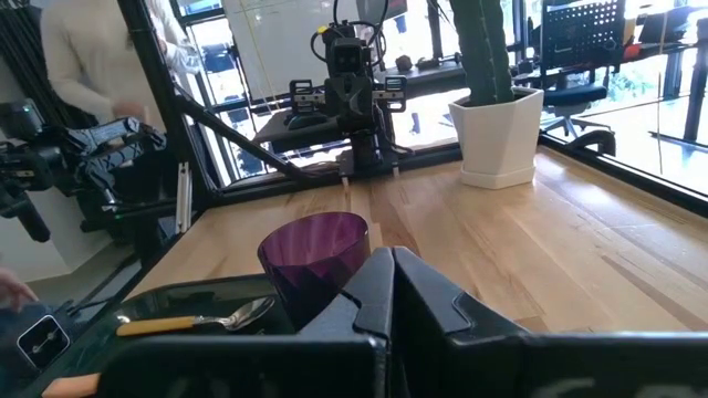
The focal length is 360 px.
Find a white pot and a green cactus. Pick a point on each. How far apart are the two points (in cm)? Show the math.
White pot: pixel (498, 127), depth ≈ 53.7 cm
Green cactus: pixel (470, 22), depth ≈ 54.3 cm
Difference across the image ≈ 16.6 cm
Depth difference = 54.3 - 53.7 = 0.6 cm
Straight-line distance = √(difference across the image² + depth difference²) = √(16.6² + 0.6²) = 16.6 cm
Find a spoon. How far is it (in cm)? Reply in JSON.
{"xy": [254, 309], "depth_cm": 40.0}
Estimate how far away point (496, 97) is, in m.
0.566
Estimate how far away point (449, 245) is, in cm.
45.8
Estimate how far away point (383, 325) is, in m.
0.062
